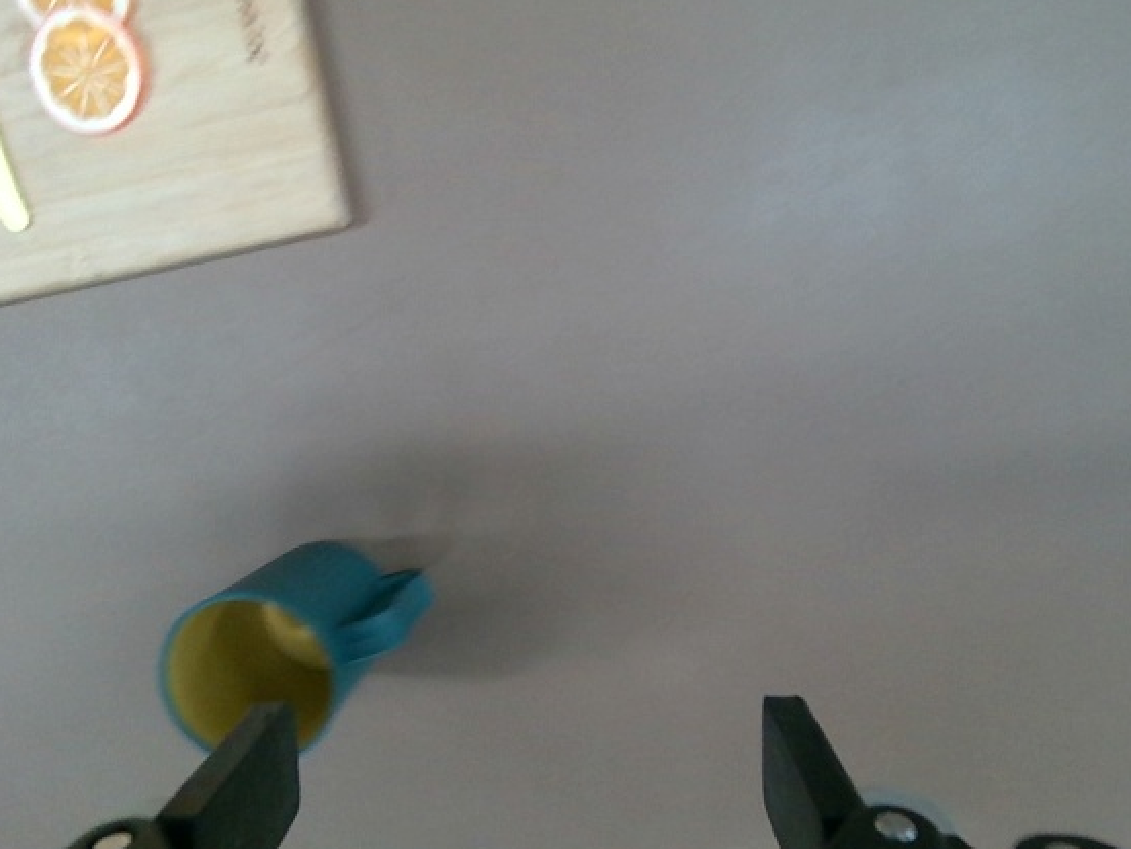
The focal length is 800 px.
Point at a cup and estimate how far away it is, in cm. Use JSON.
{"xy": [275, 647], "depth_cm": 41.8}
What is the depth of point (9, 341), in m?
0.431
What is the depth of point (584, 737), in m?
0.436
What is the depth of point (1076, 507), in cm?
40.0
